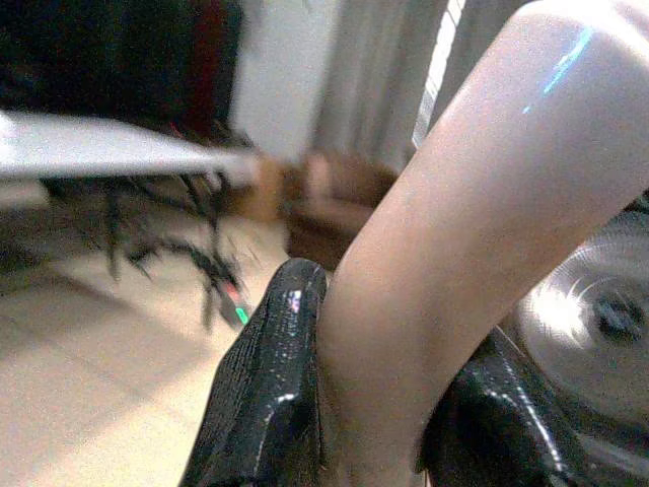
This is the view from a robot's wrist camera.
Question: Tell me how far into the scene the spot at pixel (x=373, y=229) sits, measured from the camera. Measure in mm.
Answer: 63 millimeters

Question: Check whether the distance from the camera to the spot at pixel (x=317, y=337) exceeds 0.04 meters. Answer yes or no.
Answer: yes

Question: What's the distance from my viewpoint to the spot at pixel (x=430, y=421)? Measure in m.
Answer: 0.063 meters

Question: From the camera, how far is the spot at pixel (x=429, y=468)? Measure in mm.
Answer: 67 millimeters

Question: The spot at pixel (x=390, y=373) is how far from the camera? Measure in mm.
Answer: 61 millimeters

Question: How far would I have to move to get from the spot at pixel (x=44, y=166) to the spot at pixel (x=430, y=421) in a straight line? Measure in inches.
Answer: 40.7 inches

